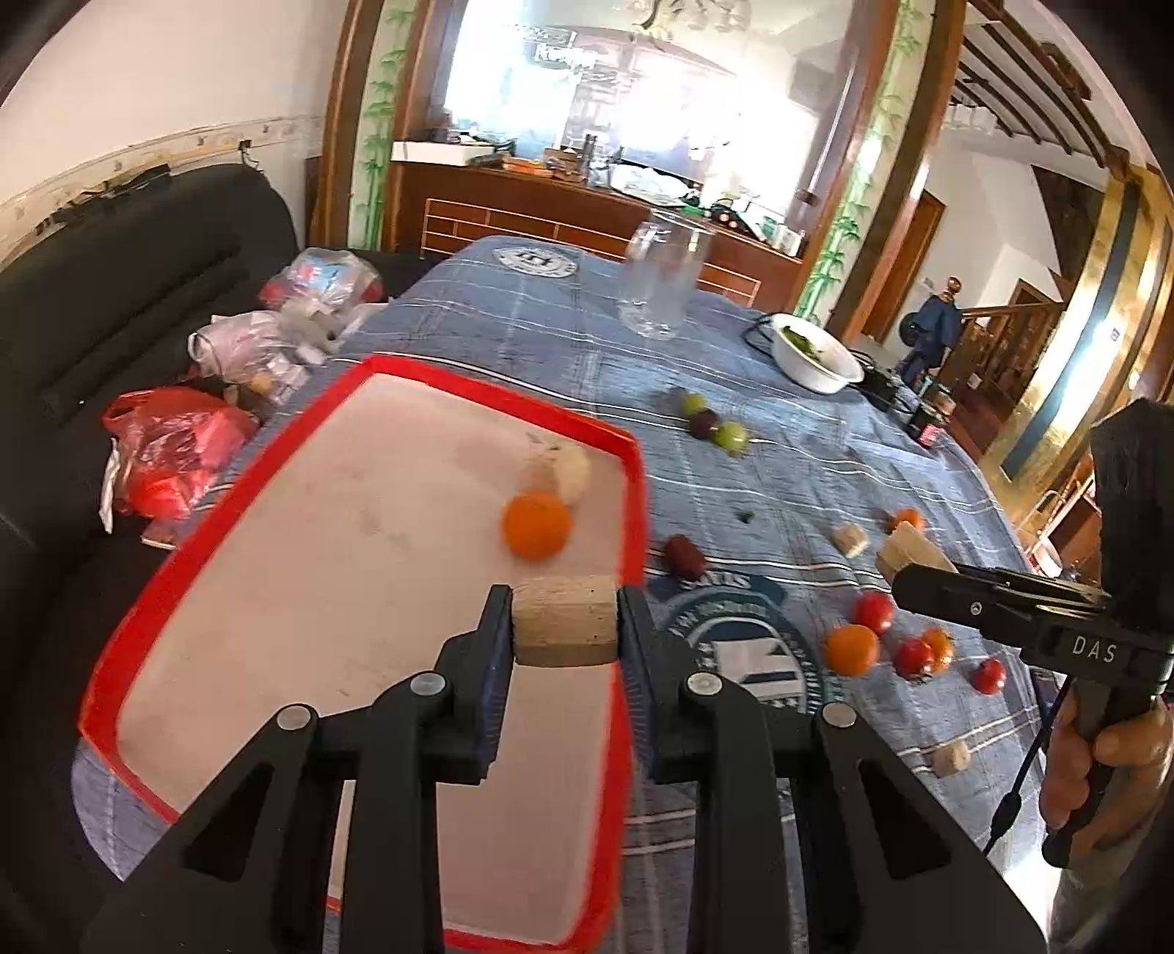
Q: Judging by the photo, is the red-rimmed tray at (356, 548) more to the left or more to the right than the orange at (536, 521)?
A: left
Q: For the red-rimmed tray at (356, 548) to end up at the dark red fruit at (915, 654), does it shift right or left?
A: right
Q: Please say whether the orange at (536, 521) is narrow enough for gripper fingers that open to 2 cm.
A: no
